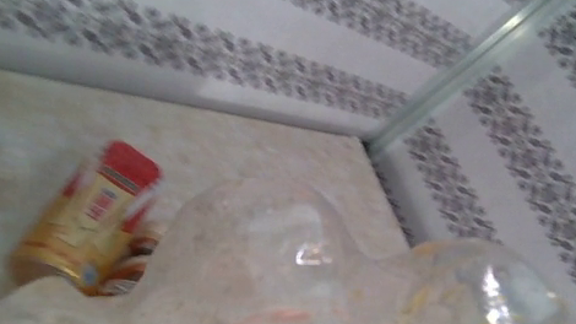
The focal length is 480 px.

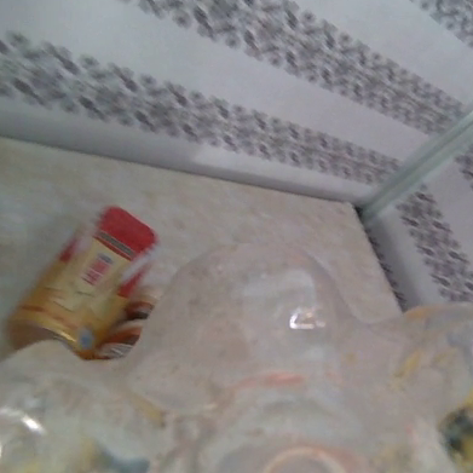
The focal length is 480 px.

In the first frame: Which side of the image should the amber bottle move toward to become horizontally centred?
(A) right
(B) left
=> (A) right
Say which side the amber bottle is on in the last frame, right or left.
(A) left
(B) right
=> (A) left
